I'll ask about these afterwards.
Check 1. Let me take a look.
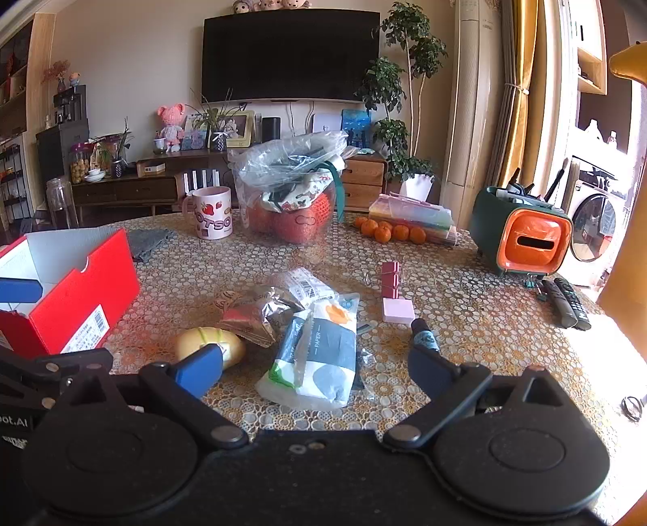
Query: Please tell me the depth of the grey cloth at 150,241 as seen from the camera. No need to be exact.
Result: 0.56 m.
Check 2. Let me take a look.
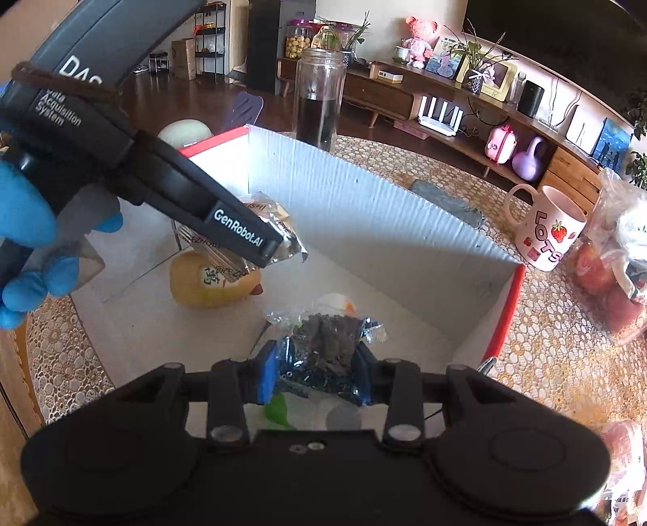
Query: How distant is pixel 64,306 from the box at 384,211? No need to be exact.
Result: 0.33 m.
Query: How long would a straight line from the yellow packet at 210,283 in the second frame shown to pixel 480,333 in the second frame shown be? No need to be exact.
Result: 0.20 m.
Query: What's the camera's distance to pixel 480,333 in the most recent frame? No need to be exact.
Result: 0.18 m.
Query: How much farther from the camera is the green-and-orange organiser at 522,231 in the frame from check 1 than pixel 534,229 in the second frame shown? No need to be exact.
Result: 0.13 m.
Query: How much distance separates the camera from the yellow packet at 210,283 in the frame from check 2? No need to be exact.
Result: 0.22 m.
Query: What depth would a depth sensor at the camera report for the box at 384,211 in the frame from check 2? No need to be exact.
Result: 0.23 m.
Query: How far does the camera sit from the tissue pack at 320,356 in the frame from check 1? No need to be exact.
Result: 0.26 m.
